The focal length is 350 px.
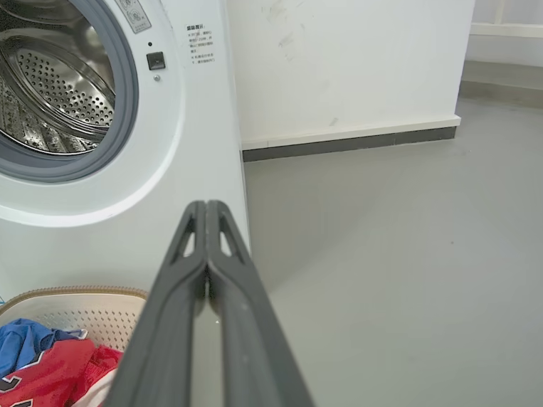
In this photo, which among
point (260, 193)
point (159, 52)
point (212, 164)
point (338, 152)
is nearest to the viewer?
point (159, 52)

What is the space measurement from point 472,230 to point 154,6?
2.650 feet

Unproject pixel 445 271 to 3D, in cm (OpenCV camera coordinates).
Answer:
(34.1, 13.5, 78.4)

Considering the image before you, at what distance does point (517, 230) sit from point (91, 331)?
0.917 m

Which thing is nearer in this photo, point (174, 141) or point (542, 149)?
point (174, 141)

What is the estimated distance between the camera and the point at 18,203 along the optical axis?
0.543 metres

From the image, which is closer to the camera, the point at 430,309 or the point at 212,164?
the point at 212,164

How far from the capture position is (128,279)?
2.122 ft

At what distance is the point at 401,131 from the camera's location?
1194mm

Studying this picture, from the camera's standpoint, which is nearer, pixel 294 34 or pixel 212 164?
pixel 212 164

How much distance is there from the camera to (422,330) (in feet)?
2.215

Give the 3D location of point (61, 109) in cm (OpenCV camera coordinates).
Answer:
(-53.5, -24.2, 81.3)

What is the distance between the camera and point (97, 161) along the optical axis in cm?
51.8

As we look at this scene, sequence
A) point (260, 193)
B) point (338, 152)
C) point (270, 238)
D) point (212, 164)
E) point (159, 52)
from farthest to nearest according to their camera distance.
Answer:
point (338, 152)
point (260, 193)
point (270, 238)
point (212, 164)
point (159, 52)

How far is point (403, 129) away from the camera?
1.184 meters

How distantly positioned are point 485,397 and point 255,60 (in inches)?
35.31

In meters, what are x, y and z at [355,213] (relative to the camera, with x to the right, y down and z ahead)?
(0.206, 0.022, 0.953)

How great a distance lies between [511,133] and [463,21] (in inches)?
15.94

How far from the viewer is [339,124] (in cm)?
116.0

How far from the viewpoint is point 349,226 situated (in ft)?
2.989

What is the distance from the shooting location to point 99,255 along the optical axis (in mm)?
606

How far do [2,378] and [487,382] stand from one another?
0.702 metres

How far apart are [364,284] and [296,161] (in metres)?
0.539
